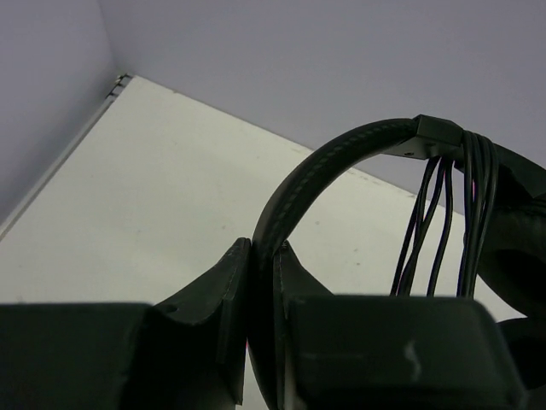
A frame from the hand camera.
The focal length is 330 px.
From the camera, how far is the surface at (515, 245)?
about 16.9 cm
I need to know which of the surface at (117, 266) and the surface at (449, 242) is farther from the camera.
the surface at (449, 242)
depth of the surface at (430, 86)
about 51.2 cm
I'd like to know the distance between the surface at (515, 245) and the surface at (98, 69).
about 73.7 cm
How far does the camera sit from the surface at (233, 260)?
about 11.4 cm
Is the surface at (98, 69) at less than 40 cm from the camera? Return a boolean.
false
